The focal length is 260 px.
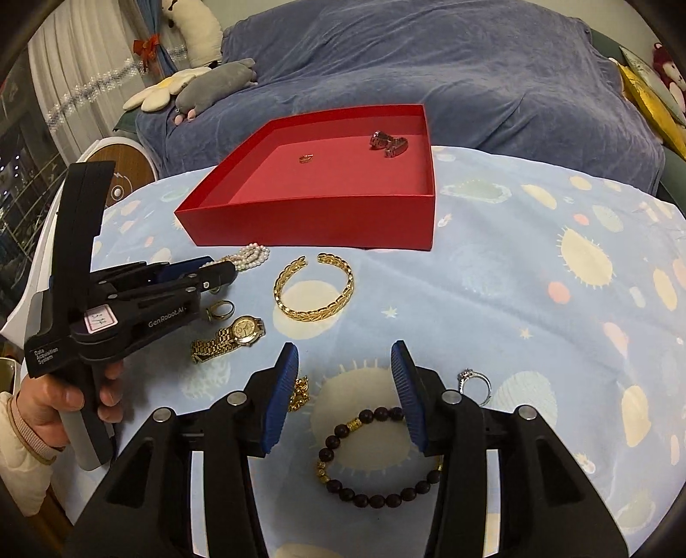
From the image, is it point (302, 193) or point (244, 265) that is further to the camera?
point (302, 193)

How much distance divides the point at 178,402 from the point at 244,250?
14.3 centimetres

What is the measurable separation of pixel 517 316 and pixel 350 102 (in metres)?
0.754

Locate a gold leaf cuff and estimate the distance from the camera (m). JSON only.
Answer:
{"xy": [315, 292], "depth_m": 0.192}

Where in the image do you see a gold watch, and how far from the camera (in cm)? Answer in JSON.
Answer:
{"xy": [240, 333], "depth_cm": 17.3}

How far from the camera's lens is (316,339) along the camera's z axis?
0.552 feet

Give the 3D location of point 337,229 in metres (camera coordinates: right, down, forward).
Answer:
(-0.005, -0.037, 0.199)

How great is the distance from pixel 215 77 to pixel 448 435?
4.537 feet

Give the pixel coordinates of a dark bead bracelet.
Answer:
(377, 455)

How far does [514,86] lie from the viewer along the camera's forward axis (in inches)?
21.25

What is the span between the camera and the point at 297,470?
0.381ft

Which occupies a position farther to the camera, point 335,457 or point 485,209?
point 485,209

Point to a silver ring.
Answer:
[474, 382]

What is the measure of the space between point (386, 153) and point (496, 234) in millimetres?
174

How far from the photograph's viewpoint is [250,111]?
75.7cm

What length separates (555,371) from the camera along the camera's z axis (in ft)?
0.390

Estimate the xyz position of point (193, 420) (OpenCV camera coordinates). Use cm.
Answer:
(-5.0, 4.7, 6.8)

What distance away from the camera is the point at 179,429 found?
0.204 ft

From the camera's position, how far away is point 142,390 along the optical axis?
0.515 ft

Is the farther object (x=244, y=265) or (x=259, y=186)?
(x=259, y=186)

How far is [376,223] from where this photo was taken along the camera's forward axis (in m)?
0.185
